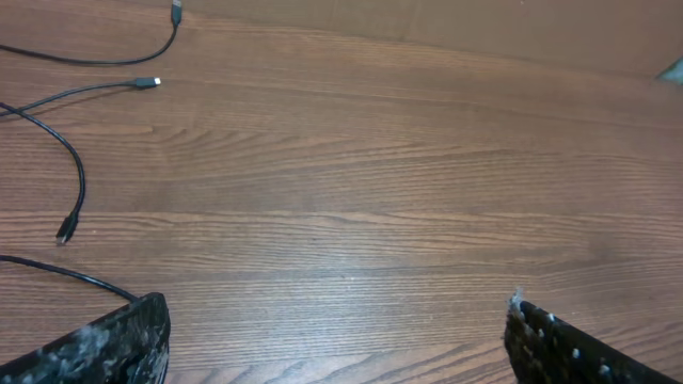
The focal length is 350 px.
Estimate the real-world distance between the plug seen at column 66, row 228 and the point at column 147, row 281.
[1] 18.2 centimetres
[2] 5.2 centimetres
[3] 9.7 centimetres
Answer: 3
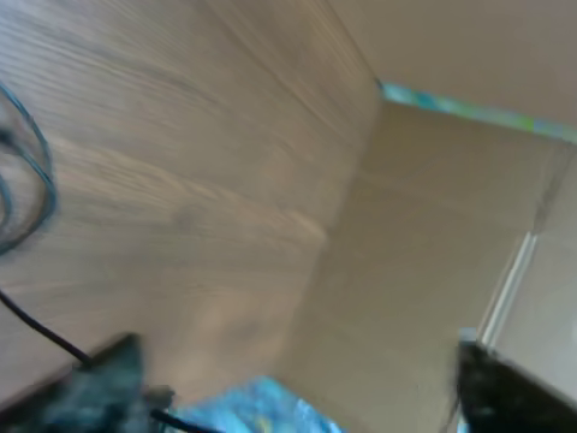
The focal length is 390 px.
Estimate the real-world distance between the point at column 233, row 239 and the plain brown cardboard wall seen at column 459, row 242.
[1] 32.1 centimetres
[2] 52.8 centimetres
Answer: 2
